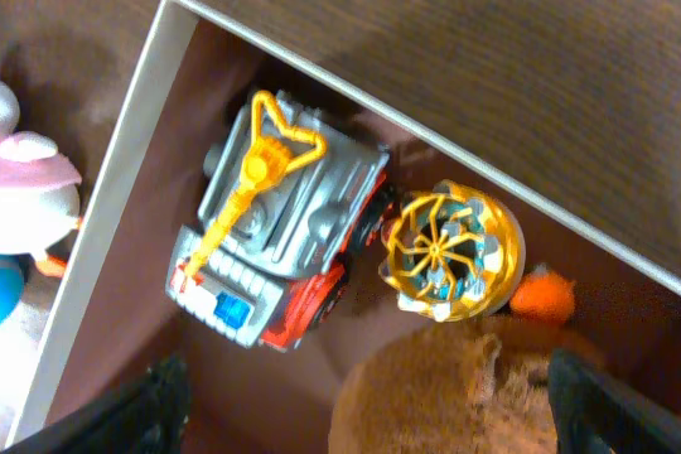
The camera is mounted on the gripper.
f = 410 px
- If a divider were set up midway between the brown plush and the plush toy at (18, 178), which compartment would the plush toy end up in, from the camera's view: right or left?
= left
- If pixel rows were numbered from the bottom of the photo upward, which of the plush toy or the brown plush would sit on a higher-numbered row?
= the plush toy
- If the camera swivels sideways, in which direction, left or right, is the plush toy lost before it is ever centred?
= right
